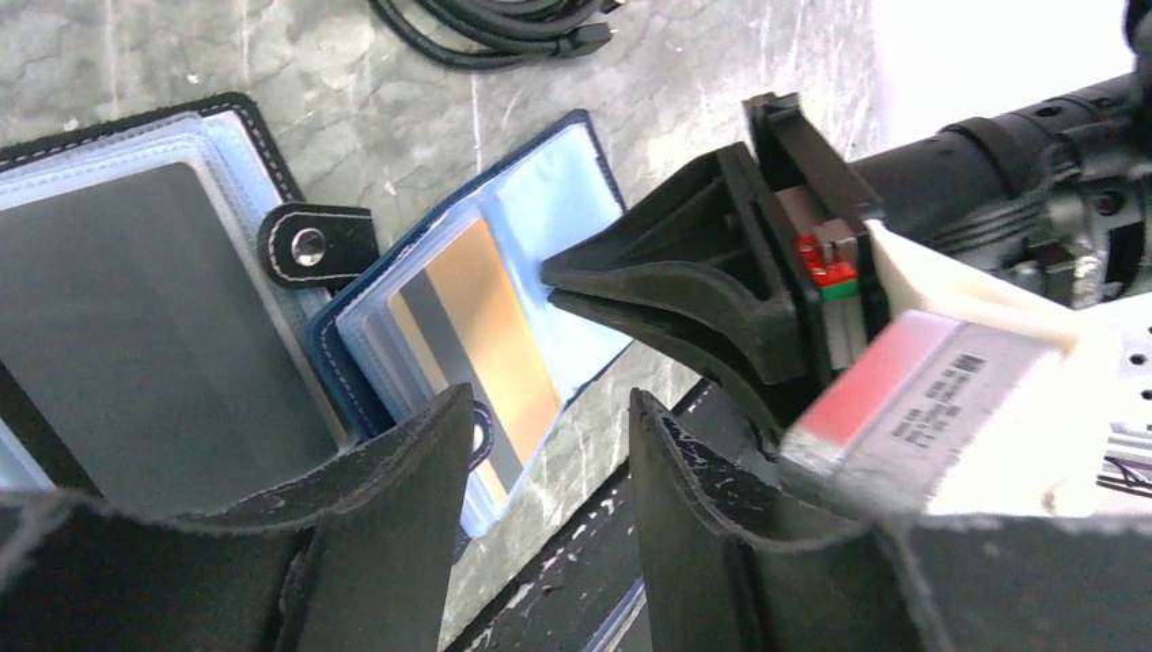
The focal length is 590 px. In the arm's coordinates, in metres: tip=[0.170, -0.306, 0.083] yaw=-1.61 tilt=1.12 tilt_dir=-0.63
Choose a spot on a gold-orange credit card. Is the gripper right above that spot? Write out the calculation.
Gold-orange credit card: pixel (458, 313)
Where the gripper would land: (550, 398)
Gap right in the picture ≈ 0.007 m (measured parallel to the ground, though from here the point appears left of the landing spot)
Gap up in the picture ≈ 0.021 m
Picture right, in the arm's axes = (cos(yaw), sin(yaw)) = (cos(-1.61), sin(-1.61)) = (-0.039, -0.999)
Picture up, in the arm's axes = (-sin(yaw), cos(yaw)) = (0.999, -0.039)
Move = gap right · picture right + gap up · picture up = 0.007 · (-0.039, -0.999) + 0.021 · (0.999, -0.039) = (0.021, -0.008) m
New position = tip + move = (0.170, -0.306) + (0.021, -0.008) = (0.191, -0.314) m
Length of the move = √(0.021² + (-0.008)²) = 0.022 m
Lined up (within 0.02 m)? 0.022 ≥ 0.02, so no
